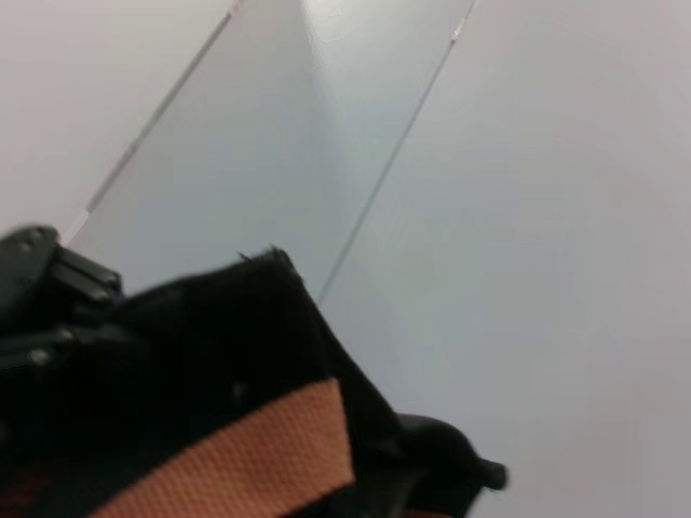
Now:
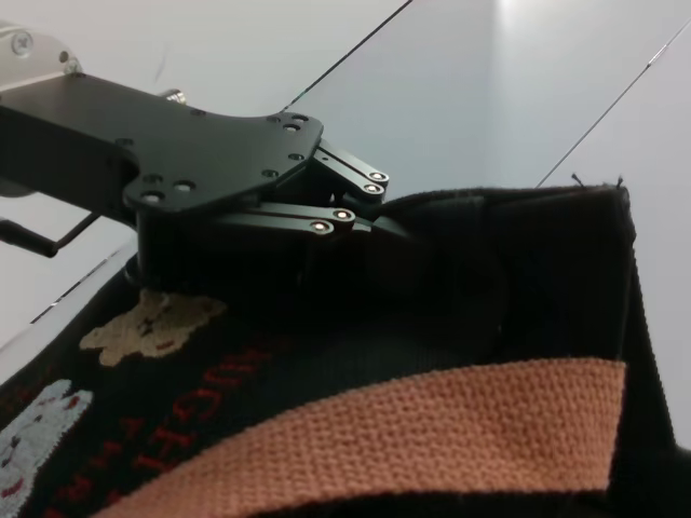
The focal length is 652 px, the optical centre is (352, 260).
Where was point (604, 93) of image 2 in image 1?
[420, 78]
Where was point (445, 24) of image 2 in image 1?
[262, 44]
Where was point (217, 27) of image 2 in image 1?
[32, 101]
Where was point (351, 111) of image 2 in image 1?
[194, 149]
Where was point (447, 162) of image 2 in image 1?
[297, 176]
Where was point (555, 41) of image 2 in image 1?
[366, 39]
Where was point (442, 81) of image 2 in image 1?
[273, 100]
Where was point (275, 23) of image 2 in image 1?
[92, 81]
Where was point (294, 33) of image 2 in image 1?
[115, 87]
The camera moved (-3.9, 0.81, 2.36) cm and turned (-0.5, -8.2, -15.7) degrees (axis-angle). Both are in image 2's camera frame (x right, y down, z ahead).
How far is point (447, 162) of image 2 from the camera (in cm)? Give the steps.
Same point in image 1: (297, 176)
Lens distortion: small
Corrected for the turn = (297, 176) rotated by (0.5, 8.2, 15.7) degrees = (415, 171)
Parallax in x = 415 − 447 = -32 px
Pixels from centre = 415 − 352 = 63 px
Depth = (focal length × move right − pixels from centre × move ahead) / parallax = (652 × (-3.9) − 63 × 2.36) / (-32) = (-2542.8 − 148.68) / (-32) = -2691.48 / (-32) = 84.1 cm
